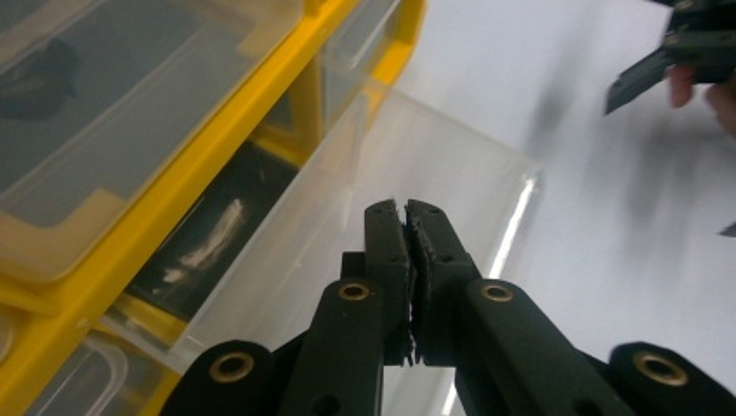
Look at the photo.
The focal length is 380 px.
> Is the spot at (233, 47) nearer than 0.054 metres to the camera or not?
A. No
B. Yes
A
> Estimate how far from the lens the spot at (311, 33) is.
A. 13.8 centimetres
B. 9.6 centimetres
A
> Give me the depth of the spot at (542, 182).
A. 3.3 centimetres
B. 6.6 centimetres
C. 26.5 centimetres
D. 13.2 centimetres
C
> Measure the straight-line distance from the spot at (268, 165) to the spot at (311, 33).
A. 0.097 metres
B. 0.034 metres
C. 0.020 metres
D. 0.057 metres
A
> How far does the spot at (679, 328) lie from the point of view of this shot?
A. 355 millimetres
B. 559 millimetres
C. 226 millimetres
C
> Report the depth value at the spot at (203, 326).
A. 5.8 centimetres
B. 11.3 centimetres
B
